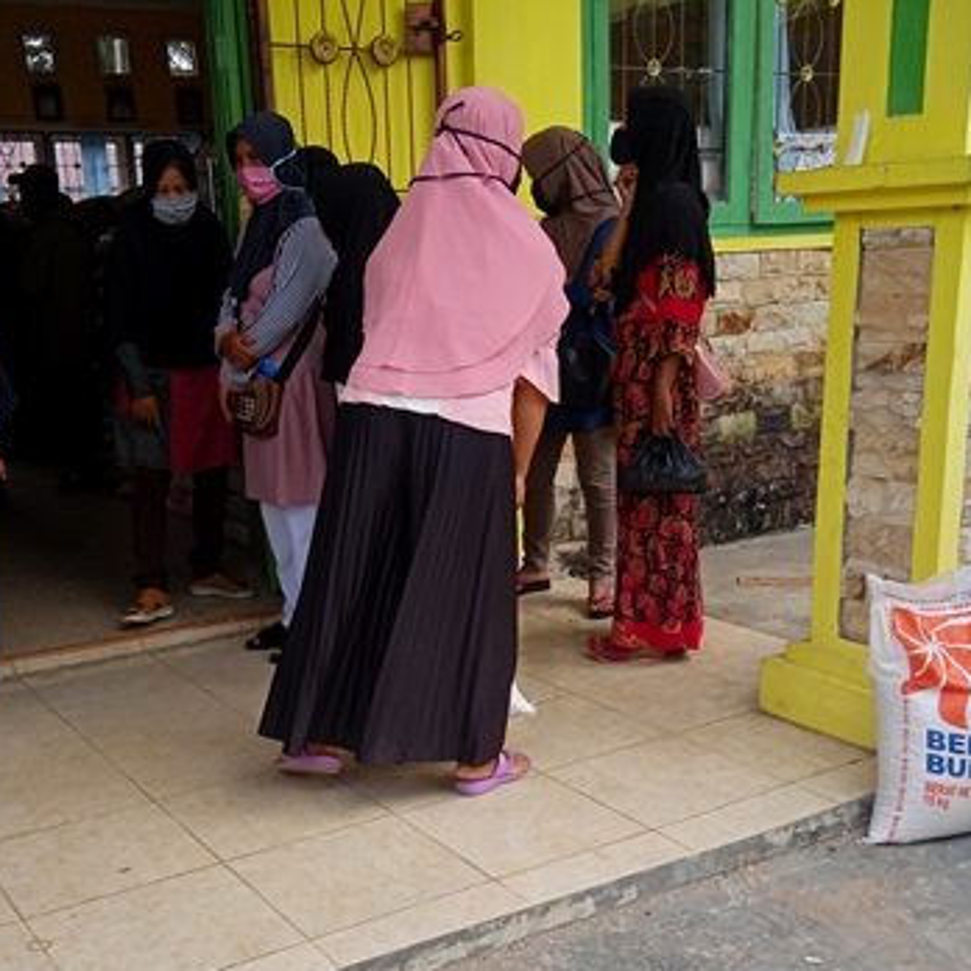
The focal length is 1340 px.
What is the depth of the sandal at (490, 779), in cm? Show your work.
Edge pixels: (454, 790), (529, 758)
Physical size: about 18.8 cm
Apparent size = sqrt((529 - 454)^2 + (790 - 758)^2) = 82 px
Depth = focal length * physical size / apparent size = 1340 * 18.8 / 82 = 307.2 cm
